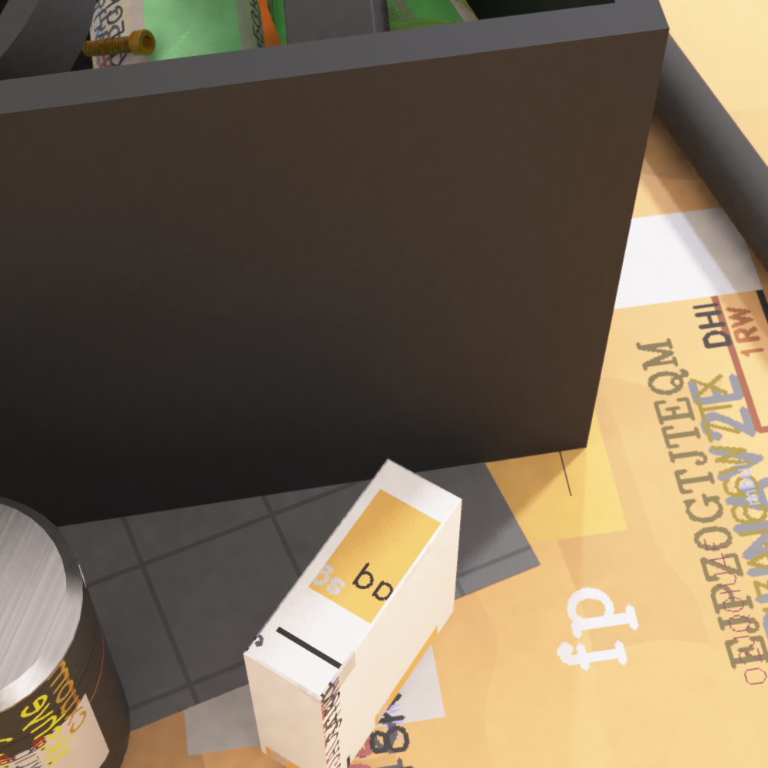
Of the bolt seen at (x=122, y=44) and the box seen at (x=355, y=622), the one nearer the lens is the box.
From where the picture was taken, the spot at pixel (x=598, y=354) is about 56.4 cm away.
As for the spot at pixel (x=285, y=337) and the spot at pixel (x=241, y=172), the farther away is the spot at pixel (x=285, y=337).
